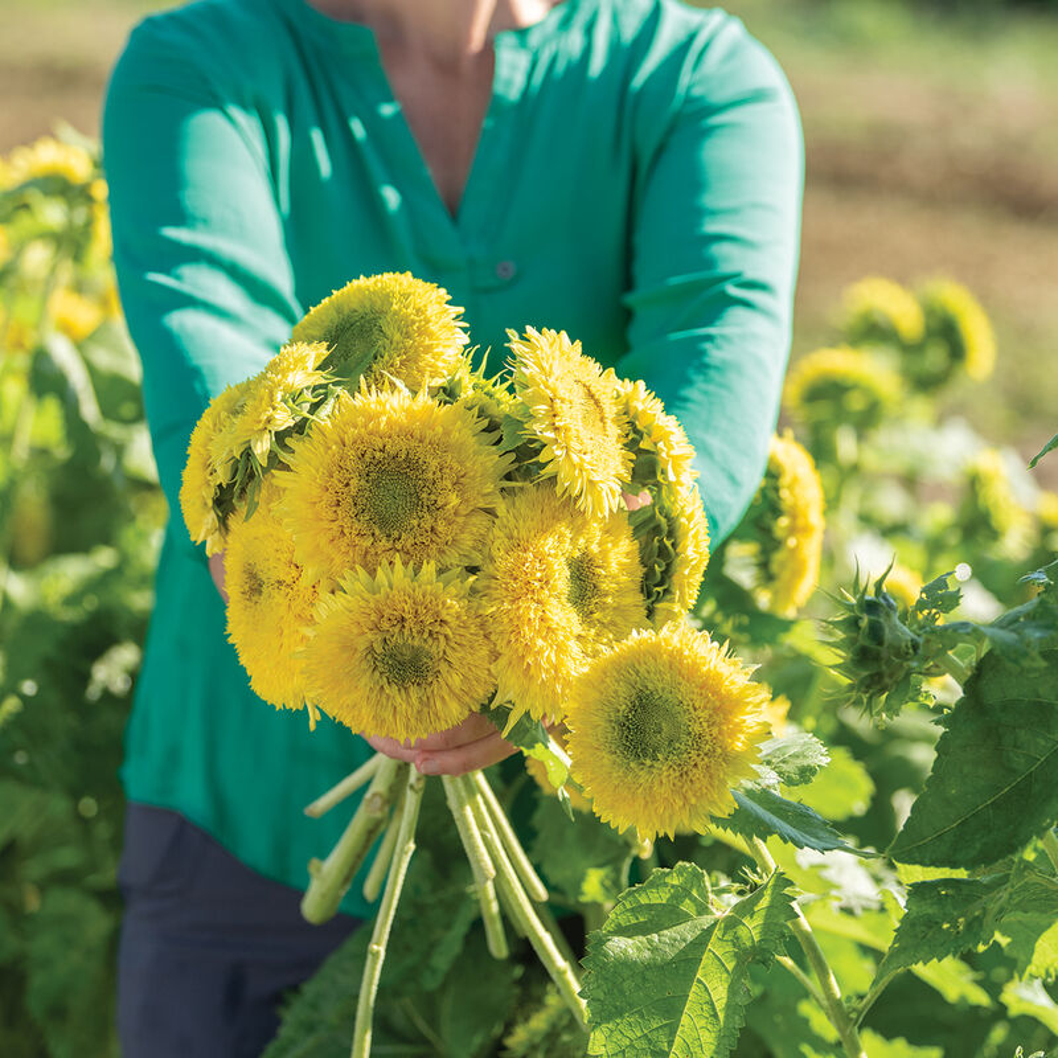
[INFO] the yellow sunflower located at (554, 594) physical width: 11 centimetres
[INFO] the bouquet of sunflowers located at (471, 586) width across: 25 centimetres
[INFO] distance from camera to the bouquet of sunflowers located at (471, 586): 103 centimetres
